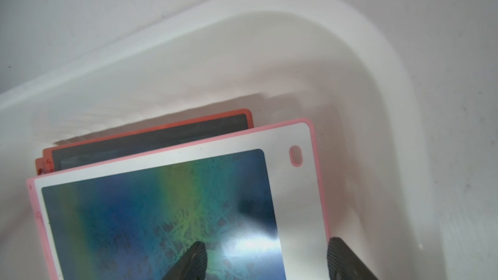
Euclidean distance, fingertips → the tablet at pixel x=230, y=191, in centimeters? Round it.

3

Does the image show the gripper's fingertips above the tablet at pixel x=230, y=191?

no

